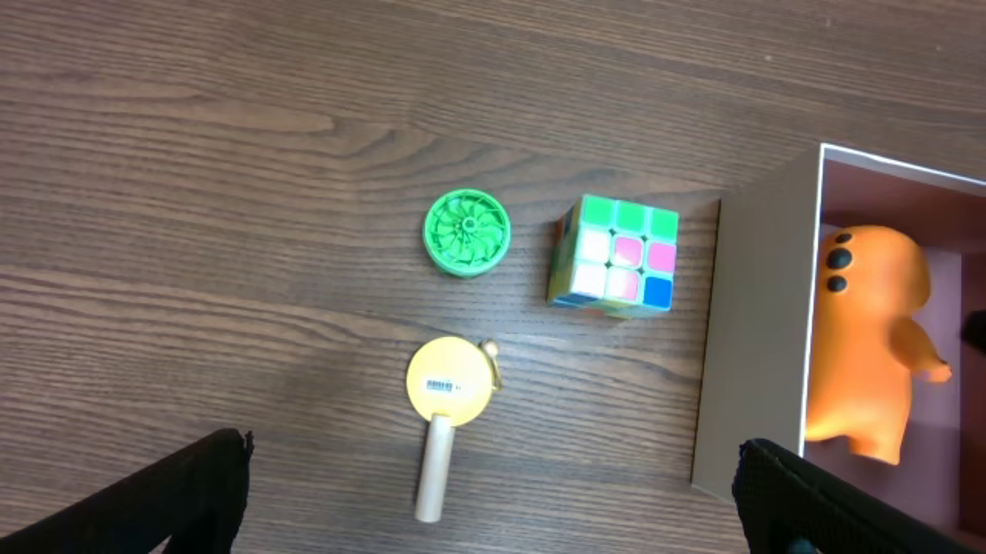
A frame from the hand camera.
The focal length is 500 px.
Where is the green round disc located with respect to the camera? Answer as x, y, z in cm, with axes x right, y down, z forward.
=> (-1.6, -3.3, 29.5)
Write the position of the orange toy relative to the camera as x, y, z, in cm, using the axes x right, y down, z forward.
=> (20.6, 3.7, 27.2)
